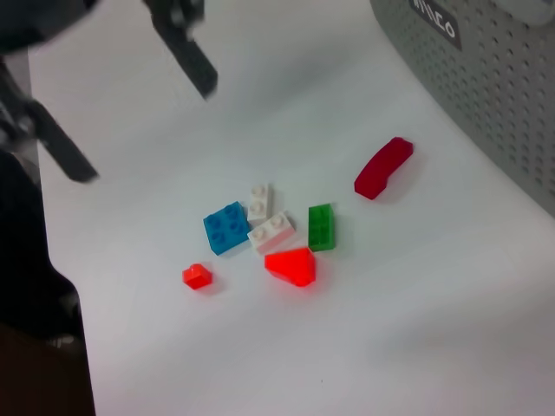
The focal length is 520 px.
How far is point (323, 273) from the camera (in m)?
0.352
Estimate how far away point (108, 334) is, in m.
0.400
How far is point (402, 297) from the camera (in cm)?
32.3
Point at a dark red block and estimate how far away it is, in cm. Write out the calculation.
Pixel: (384, 166)
Endpoints: (361, 195), (404, 140)
Span in the image = √((404 - 361)² + (195 - 140)²) = 70 px
Actual span ≈ 5.0 cm
Depth = focal length × actual span / span in the image = 520 × 5.0 / 70 = 37.1 cm
